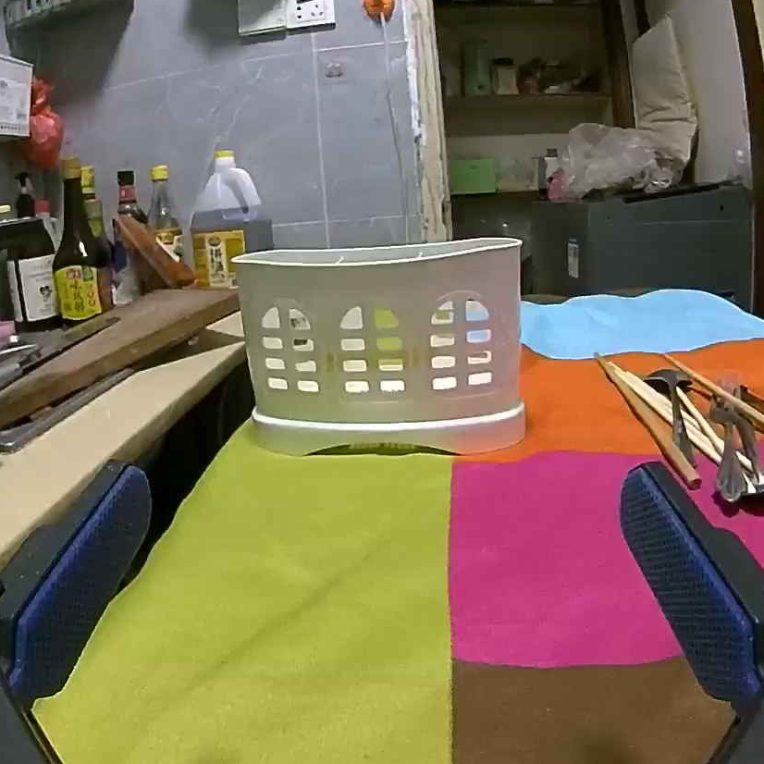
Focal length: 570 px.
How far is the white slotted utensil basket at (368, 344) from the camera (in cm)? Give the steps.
Real span ≈ 17.4 cm
Edges: (249, 358), (519, 343)
Span in the image = √((519 − 249)² + (358 − 343)²) = 270 px
Distance from the camera = focal length × real span / span in the image = 570 × 17.4 / 270 = 36.7 cm
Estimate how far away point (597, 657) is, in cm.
16.0
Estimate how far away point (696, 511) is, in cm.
8.5
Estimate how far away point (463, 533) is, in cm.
25.0
